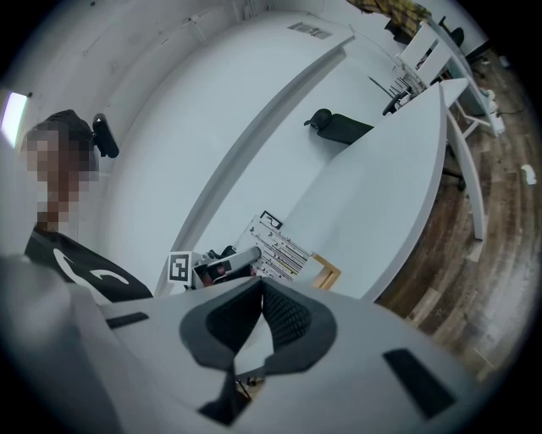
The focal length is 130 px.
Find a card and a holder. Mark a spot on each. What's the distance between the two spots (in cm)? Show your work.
Card: pixel (280, 246), depth ≈ 24.7 cm
Holder: pixel (325, 272), depth ≈ 20.9 cm
Offset in the image plane ≈ 8.9 cm
Depth offset = 24.7 − 20.9 = 3.8 cm
Straight-line distance = √(offset in the image plane² + depth offset²) = √(8.9² + 3.8²) = 9.7 cm
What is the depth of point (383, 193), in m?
0.244
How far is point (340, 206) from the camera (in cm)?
41.5
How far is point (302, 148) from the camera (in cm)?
101.9
